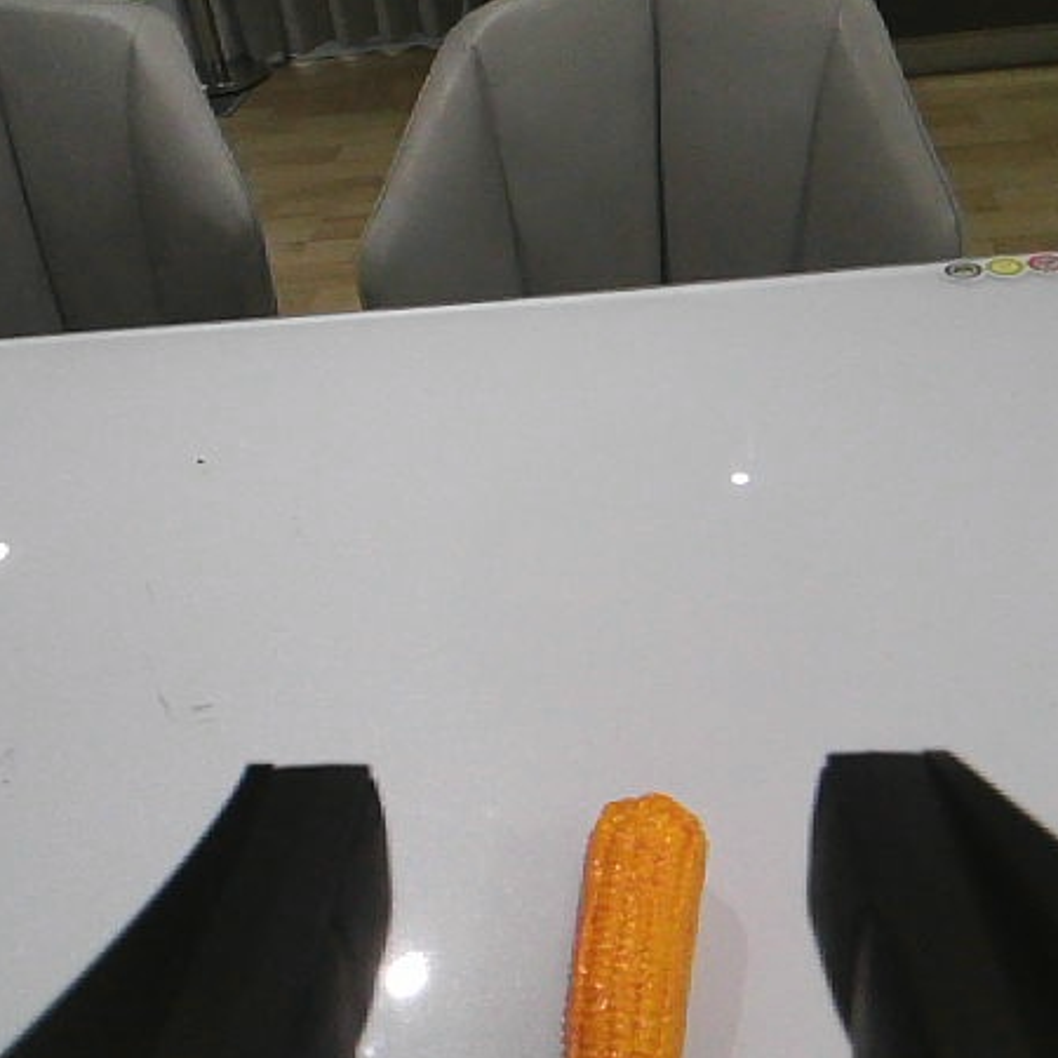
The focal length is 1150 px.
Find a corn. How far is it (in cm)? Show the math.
Location: (643, 868)
Edge pixels: (574, 952), (690, 967)
Size in the image = √((690 - 574)² + (967 - 952)²) = 117 px
Real size ≈ 4.1 cm
Distance from the camera = focal length · real size / size in the image = 1150 · 4.1 / 117 = 40.3 cm
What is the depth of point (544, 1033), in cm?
42.5
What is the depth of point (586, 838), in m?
0.488
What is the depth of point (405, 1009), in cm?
43.8
